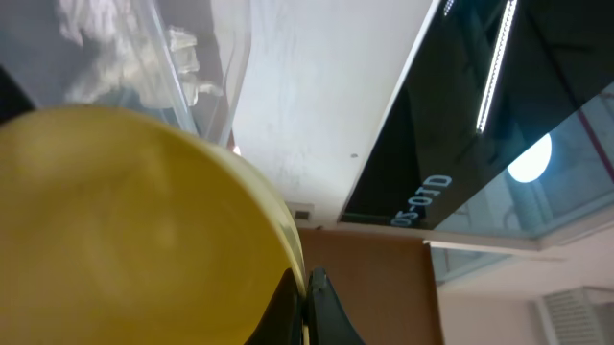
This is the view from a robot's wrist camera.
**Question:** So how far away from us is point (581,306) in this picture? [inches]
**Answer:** Close to 79.8 in.

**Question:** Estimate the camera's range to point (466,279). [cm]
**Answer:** Maybe 190.3 cm.

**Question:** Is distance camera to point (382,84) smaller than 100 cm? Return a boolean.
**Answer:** True

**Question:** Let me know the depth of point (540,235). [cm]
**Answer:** Its depth is about 155.6 cm.

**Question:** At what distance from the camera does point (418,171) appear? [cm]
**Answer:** Estimated at 104.5 cm.

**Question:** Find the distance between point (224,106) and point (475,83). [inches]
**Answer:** About 26.3 in apart.

